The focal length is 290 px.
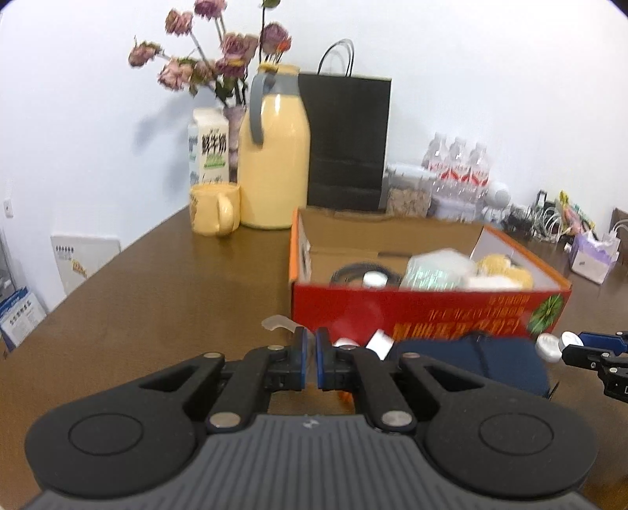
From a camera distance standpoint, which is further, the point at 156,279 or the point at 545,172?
the point at 545,172

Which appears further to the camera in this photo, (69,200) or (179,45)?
(69,200)

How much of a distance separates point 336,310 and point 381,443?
0.186 meters

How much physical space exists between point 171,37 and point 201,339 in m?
0.850

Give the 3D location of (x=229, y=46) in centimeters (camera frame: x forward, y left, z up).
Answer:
(43.7, 15.8, 41.8)

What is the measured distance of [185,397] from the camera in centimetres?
6.5

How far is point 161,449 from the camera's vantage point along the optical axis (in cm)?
4.4

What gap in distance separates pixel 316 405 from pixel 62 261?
1260 mm

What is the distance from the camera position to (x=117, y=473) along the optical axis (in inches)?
1.35

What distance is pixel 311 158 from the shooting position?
0.638 meters

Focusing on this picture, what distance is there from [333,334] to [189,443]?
0.679ft

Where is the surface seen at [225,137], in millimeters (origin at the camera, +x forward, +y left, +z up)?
(580, 187, 272)

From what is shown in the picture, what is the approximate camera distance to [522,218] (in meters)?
0.683

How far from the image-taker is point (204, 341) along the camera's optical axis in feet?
0.849

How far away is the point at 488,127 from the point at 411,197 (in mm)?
369

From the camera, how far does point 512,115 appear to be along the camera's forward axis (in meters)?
0.638

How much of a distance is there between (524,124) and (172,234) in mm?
990

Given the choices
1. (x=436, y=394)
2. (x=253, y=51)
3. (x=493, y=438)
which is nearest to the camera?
(x=493, y=438)

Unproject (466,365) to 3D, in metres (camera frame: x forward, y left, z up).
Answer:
(0.185, -0.114, -0.076)

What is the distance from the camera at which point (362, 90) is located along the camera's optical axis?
0.560m

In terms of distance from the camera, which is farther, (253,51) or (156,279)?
(253,51)

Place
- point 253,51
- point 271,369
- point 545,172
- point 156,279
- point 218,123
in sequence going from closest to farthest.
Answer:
1. point 271,369
2. point 156,279
3. point 253,51
4. point 218,123
5. point 545,172

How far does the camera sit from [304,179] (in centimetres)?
56.2
